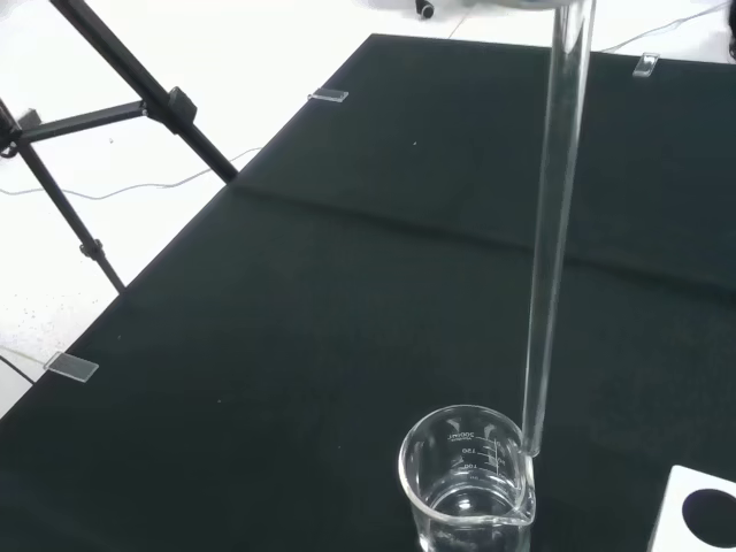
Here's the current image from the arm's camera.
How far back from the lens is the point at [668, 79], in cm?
76 centimeters.
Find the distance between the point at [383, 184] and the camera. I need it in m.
0.70 meters.
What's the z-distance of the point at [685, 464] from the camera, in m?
0.44 meters.
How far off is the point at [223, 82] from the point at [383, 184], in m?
1.89 meters.
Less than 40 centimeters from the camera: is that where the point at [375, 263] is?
Nope.
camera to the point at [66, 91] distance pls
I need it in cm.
244 centimeters.
